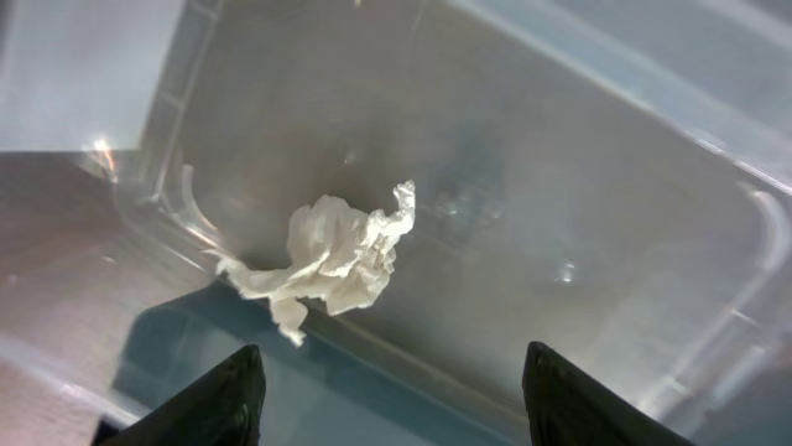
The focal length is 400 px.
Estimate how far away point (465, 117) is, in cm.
18.7
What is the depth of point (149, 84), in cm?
17.2
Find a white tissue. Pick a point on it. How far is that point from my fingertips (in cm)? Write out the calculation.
Where the fingertips would meet: at (392, 366), depth ≈ 9.5 cm
White tissue: at (342, 240), depth ≈ 17.4 cm
Ahead = object depth − fingertip depth = 17.4 − 9.5 = 7.9 cm
Right of the fingertips ≈ -2.3 cm
Down from the fingertips ≈ -2.6 cm
Total distance = √(ahead² + right² + down²) = √(7.9² + (-2.3)² + (-2.6)²) = 8.6 cm
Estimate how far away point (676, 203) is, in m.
0.18
